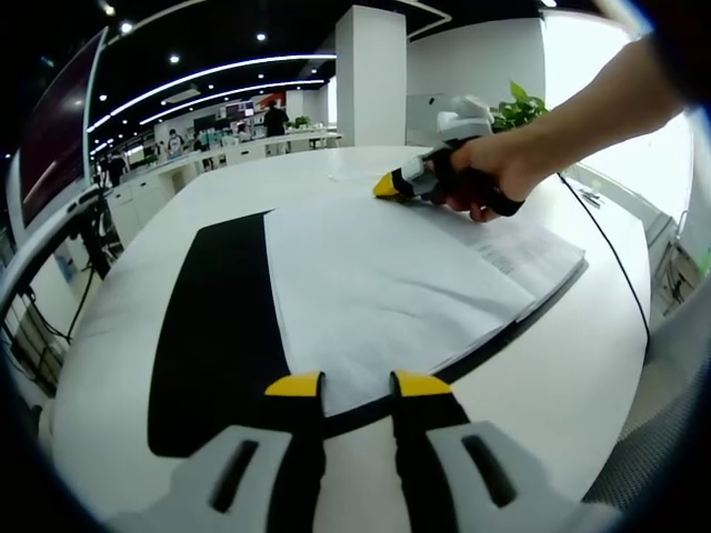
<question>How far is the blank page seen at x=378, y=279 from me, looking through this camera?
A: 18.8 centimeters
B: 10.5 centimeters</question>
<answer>A</answer>
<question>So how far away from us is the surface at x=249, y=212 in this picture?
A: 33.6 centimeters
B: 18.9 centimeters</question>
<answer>A</answer>
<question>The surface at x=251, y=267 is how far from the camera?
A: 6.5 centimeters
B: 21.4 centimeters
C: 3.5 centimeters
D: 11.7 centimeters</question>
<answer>B</answer>
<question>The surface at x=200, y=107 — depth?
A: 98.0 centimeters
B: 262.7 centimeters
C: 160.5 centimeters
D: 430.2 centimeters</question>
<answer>D</answer>
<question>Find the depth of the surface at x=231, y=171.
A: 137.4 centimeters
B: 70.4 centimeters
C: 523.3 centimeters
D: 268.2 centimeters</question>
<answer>B</answer>
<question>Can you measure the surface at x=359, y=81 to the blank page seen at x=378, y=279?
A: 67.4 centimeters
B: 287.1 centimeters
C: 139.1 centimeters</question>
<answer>B</answer>
